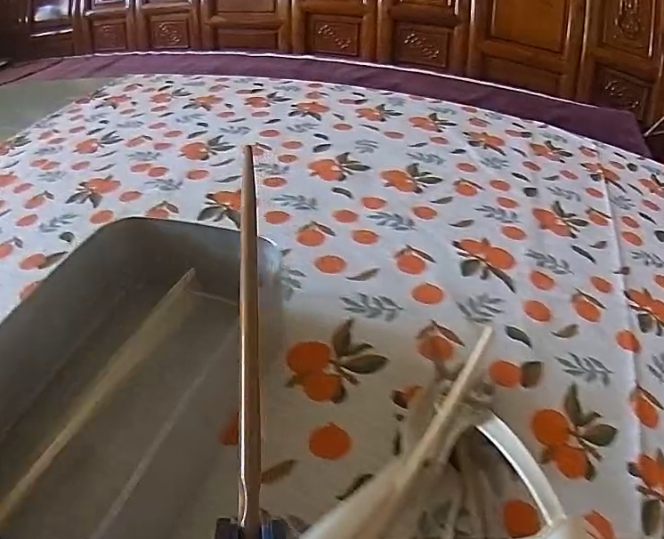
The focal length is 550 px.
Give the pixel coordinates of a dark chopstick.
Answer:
(250, 337)

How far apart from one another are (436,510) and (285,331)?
5.53 inches

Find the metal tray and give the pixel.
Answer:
(39,507)

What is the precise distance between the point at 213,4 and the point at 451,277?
1.32m

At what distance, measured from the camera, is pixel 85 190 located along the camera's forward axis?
47.8cm

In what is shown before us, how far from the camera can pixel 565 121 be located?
1033 mm

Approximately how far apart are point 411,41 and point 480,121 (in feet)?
2.39

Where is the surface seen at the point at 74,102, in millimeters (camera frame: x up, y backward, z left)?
(264, -721, 360)

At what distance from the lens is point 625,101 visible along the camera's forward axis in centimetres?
113.1

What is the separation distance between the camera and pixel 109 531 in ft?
0.53

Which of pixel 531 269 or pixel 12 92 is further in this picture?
pixel 12 92

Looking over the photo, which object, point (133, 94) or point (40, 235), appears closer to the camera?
point (40, 235)

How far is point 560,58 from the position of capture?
1156 millimetres

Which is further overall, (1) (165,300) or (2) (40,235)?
(2) (40,235)

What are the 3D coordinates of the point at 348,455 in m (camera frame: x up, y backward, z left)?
(-0.089, -0.253, -0.009)

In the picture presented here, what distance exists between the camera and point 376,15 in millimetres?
1269

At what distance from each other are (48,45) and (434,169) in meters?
1.63

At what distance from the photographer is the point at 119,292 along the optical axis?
338 mm

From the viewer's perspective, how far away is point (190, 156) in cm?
53.1
